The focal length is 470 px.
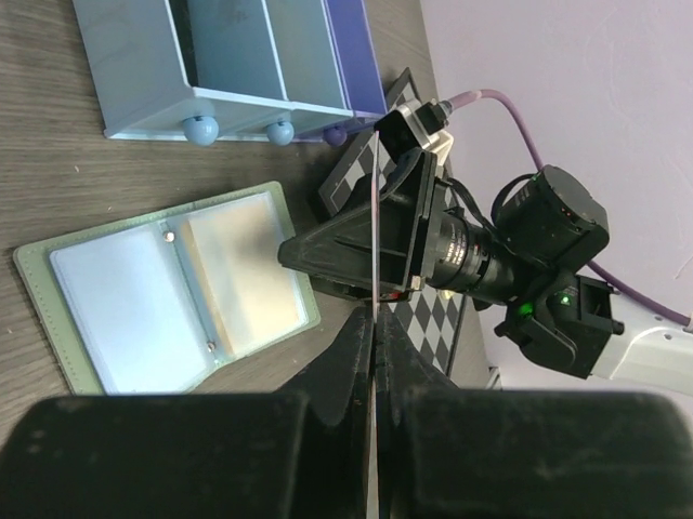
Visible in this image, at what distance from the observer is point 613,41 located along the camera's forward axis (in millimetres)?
656

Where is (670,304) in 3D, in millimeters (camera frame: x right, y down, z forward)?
(499, 69, 680)

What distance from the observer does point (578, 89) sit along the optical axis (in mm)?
688

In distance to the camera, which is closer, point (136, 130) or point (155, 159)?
point (136, 130)

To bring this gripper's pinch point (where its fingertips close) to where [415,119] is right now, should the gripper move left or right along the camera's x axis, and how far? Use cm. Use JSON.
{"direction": "right", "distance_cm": 4.5}

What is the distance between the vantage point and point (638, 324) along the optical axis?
1.123ft

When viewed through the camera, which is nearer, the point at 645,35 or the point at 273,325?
the point at 273,325

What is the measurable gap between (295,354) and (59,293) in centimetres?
18.0

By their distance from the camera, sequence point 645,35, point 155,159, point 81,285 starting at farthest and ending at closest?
point 645,35 → point 155,159 → point 81,285

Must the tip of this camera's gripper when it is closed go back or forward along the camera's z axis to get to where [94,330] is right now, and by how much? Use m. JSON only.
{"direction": "forward", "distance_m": 0.089}

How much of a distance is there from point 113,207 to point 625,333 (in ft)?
1.166

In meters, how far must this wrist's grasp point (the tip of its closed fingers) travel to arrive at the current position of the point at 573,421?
0.118

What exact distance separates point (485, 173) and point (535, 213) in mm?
485

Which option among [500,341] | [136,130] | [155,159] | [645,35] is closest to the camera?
[136,130]

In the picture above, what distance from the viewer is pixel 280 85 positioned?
0.281 meters

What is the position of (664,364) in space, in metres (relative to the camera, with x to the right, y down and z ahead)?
(0.244, 0.081, 0.340)

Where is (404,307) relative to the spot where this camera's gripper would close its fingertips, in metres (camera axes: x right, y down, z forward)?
(0.055, 0.033, 0.349)

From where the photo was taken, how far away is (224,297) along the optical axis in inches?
11.99

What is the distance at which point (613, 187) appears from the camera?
2.260 ft

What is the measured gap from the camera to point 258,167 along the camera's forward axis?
1.201 ft

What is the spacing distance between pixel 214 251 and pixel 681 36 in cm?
70.5

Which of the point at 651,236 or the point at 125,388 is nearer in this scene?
the point at 125,388

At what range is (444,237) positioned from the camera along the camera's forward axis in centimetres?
32.0

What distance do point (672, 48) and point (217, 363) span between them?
28.76 inches

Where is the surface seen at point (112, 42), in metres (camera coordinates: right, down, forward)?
(-0.118, -0.110, 0.243)

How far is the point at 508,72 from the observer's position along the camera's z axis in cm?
73.1

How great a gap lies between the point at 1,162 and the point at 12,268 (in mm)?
48
